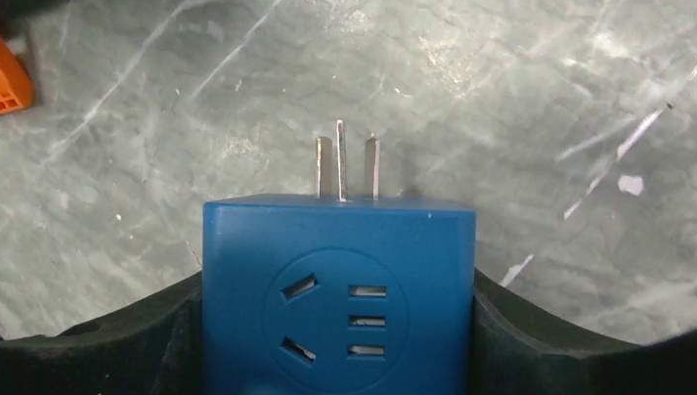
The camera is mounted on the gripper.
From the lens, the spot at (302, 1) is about 15.3 cm away.
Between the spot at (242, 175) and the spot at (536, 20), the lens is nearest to the spot at (536, 20).
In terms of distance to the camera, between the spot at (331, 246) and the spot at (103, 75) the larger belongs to the spot at (103, 75).
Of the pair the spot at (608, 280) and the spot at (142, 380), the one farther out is the spot at (608, 280).
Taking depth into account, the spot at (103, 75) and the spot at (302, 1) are 10.0 cm apart.
